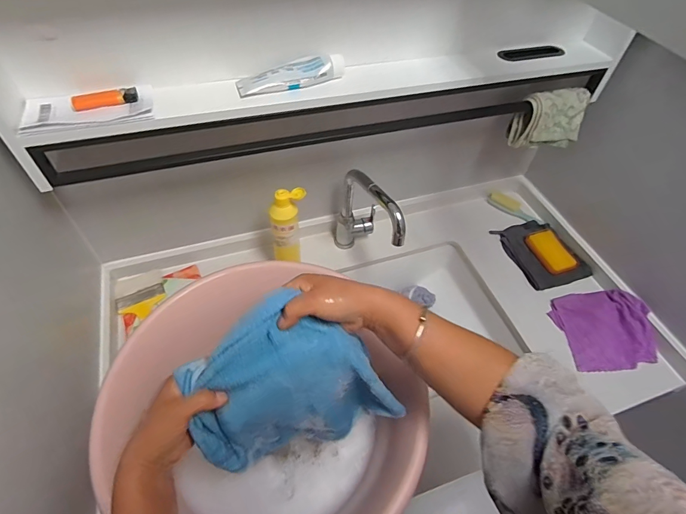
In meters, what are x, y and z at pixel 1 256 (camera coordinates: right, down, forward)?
(-0.420, 0.000, 0.482)

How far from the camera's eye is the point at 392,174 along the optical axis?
3.325 feet

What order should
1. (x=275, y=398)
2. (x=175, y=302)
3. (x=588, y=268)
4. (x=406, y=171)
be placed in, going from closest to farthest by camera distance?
(x=275, y=398) → (x=175, y=302) → (x=588, y=268) → (x=406, y=171)

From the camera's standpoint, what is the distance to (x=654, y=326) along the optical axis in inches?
30.50

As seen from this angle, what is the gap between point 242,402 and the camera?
413 millimetres

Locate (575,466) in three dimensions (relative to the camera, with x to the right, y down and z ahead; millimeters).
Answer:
(188, 169, 317)

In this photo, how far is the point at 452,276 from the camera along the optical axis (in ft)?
3.18

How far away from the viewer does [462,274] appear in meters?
0.94

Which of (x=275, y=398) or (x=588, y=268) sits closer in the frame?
(x=275, y=398)

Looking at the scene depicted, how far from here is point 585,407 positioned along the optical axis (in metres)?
0.37

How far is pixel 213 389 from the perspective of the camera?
40.3 centimetres

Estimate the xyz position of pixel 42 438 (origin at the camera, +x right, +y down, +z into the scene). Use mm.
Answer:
(-368, 222, 480)

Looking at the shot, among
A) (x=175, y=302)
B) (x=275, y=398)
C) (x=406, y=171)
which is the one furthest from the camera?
(x=406, y=171)

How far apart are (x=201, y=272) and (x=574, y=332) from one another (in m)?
0.79

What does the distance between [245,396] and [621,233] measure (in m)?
0.83

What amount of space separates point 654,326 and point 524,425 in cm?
61.1

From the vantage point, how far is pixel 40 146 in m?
0.51

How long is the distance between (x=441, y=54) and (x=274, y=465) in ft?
2.44

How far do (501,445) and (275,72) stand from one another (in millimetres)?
562

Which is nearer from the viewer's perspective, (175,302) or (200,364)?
(200,364)

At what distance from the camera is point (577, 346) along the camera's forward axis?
77.8cm

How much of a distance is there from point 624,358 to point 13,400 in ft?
3.19

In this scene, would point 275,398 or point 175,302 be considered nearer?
point 275,398
